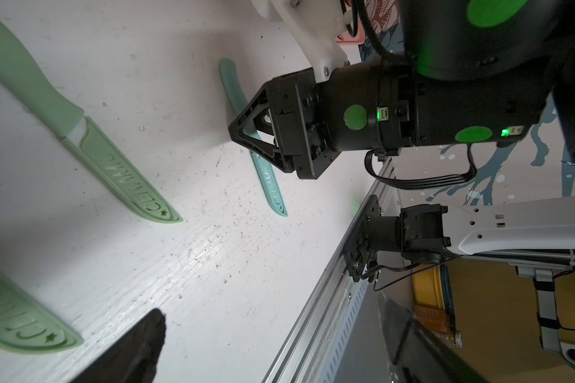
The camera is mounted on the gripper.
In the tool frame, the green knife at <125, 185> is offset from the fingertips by 10 centimeters left, 2 centimeters up and 7 centimeters forward.
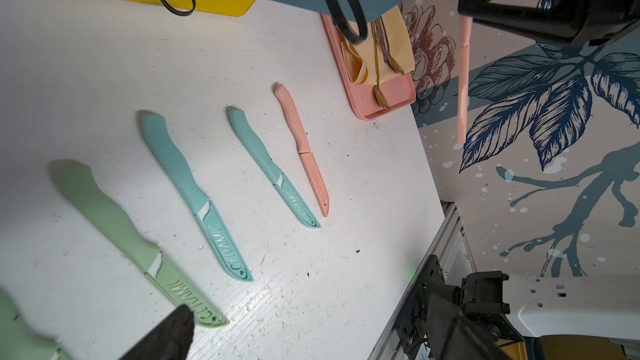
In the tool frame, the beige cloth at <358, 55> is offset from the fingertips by 8 centimeters right, 7 centimeters up and 40 centimeters forward.
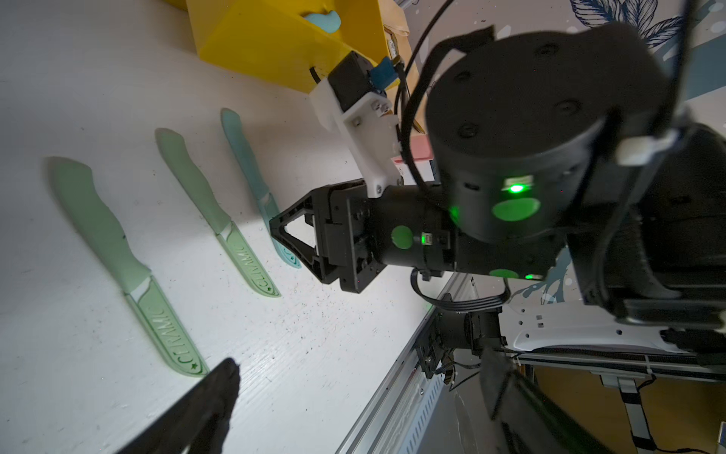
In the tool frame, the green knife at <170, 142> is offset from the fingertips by 16 centimeters left, 5 centimeters up and 16 centimeters forward.
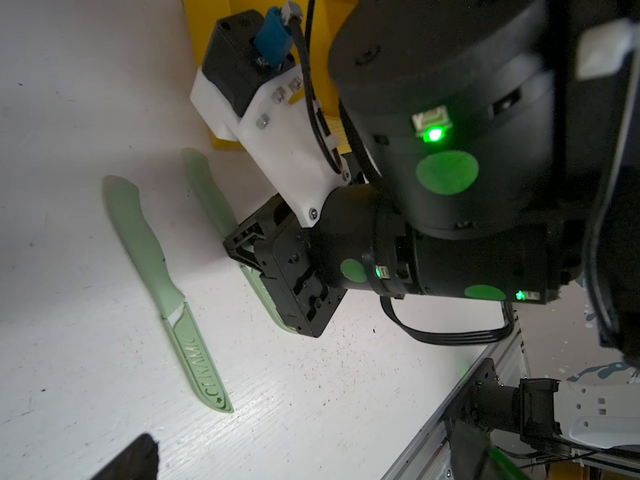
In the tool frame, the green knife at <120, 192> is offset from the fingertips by 12 centimeters left, 4 centimeters up and 14 centimeters forward.
